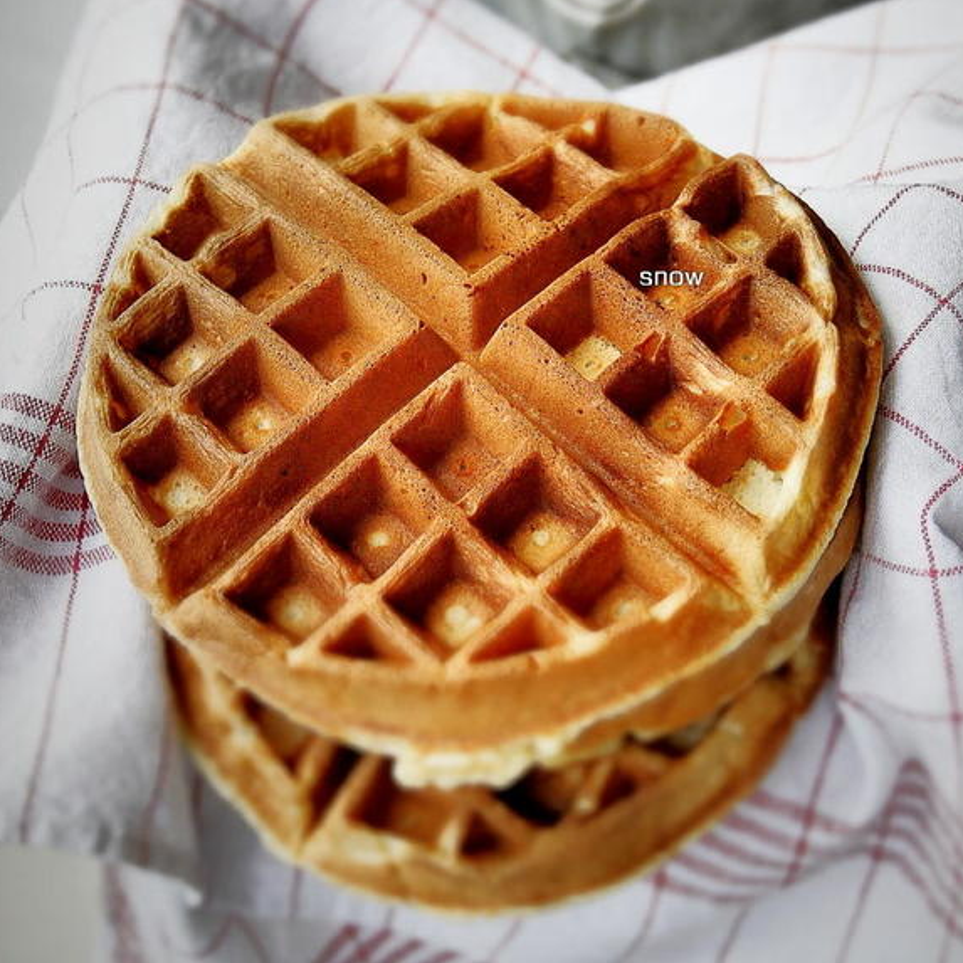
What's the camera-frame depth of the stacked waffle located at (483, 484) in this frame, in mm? 432
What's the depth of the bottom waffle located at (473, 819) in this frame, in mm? 422
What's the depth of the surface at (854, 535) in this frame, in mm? 449
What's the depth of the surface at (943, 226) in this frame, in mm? 469
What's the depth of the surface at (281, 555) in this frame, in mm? 424
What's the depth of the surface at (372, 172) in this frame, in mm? 495
